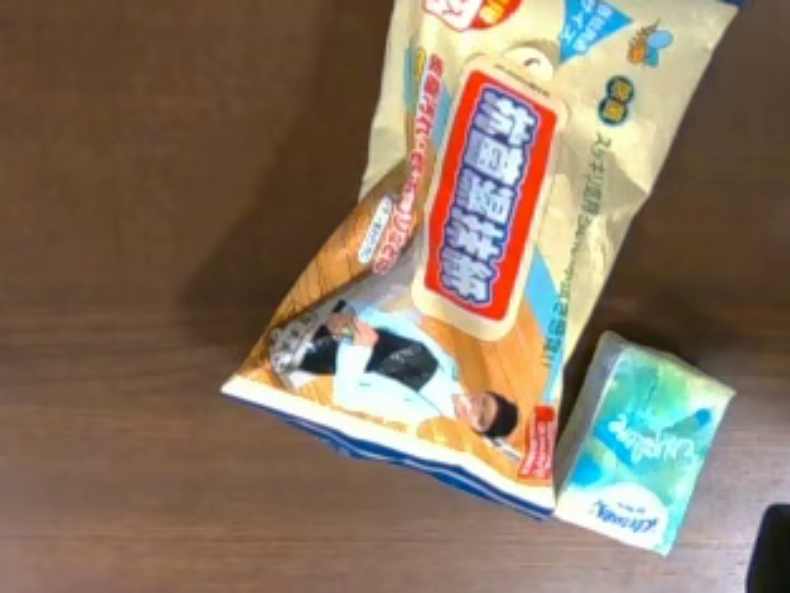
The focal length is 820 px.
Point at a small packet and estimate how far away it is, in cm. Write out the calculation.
Position in the image: (647, 415)
Endpoints: (600, 532), (671, 356)
Size in the image = sqrt((671 - 600)^2 + (532 - 356)^2) = 190 px
Physical size: about 7.4 cm
Depth = focal length * physical size / size in the image = 820 * 7.4 / 190 = 31.9 cm
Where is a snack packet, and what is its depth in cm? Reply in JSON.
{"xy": [564, 16], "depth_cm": 30.4}
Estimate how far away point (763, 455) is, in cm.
35.4
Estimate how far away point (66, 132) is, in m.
0.317
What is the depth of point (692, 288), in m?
0.344
